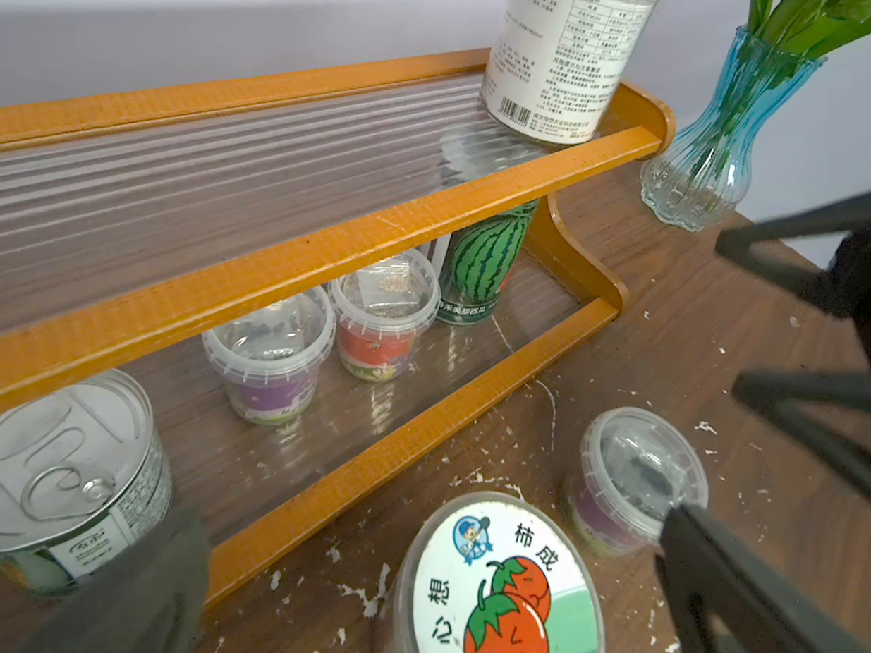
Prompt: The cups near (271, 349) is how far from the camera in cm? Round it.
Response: The camera is 25 centimetres from the cups near (271, 349).

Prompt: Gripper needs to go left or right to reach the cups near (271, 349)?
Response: Left, that's it.

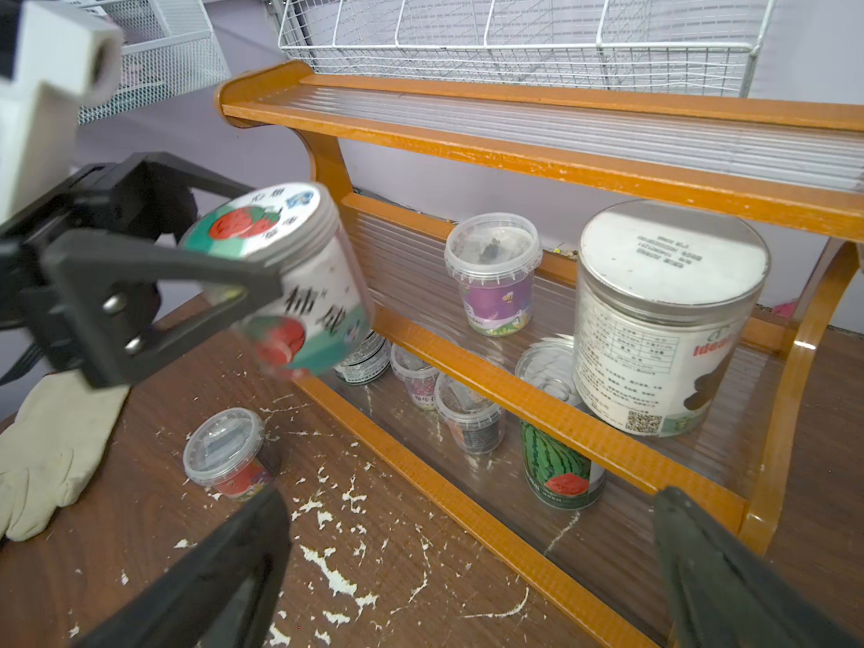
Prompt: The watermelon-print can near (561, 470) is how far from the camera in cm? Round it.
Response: The camera is 29 centimetres from the watermelon-print can near (561, 470).

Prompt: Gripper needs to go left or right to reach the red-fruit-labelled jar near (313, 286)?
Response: Left, that's it.

